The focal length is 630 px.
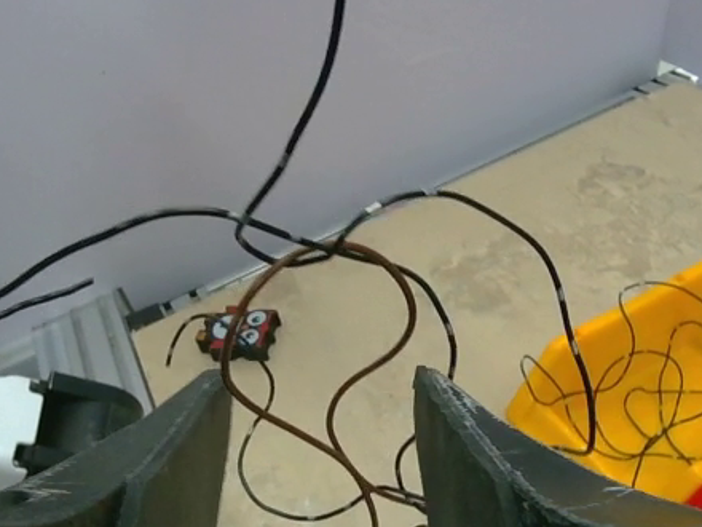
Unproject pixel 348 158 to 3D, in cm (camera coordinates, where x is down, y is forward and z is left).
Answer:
(-11.3, 69.5, 0.3)

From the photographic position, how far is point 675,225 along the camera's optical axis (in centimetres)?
59.4

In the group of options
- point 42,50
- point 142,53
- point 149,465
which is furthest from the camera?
point 142,53

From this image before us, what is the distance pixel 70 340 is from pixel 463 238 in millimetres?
403

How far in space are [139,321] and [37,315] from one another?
0.10 m

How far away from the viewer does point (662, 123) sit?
0.72m

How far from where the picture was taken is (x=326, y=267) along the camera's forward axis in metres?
0.63

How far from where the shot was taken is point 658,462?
1.366ft

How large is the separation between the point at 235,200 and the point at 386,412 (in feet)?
0.95

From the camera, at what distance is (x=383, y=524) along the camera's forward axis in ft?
1.37

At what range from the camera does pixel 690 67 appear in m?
0.81

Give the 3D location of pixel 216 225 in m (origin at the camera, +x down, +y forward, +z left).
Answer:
(-0.039, 0.662, 0.142)

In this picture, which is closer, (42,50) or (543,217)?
(42,50)

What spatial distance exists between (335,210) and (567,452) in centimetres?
40.0

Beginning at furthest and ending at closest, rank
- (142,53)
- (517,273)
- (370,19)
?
(370,19), (517,273), (142,53)

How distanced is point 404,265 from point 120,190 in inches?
11.08

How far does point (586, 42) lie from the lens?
774 mm

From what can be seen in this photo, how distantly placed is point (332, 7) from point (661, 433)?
457 mm

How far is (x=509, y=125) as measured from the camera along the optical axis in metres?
0.78

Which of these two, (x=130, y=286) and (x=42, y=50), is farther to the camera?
(x=130, y=286)

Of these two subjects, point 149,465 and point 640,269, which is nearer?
point 149,465

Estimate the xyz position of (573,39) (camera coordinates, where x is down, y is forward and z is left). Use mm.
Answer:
(-262, 761, -260)

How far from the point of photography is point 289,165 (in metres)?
0.67
